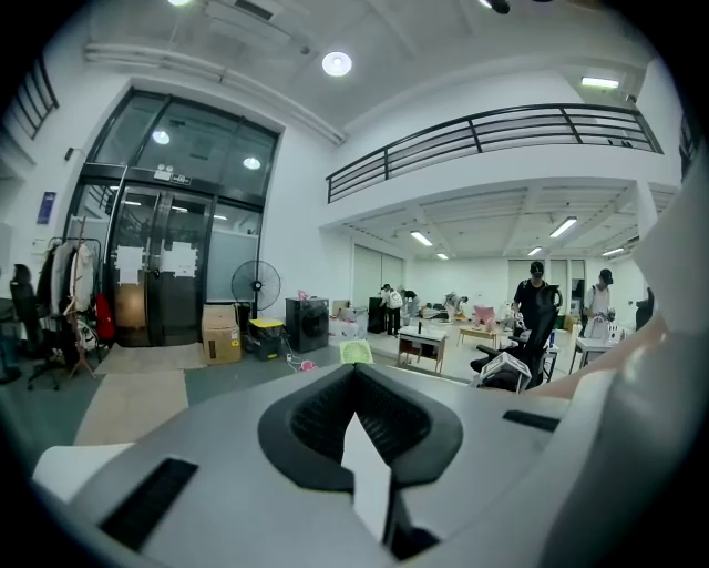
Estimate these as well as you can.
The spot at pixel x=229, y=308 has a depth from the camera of 8.6 ft.
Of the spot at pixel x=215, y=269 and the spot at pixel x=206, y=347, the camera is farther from the spot at pixel x=215, y=269.
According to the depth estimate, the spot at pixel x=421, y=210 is 10.4 ft from the camera.
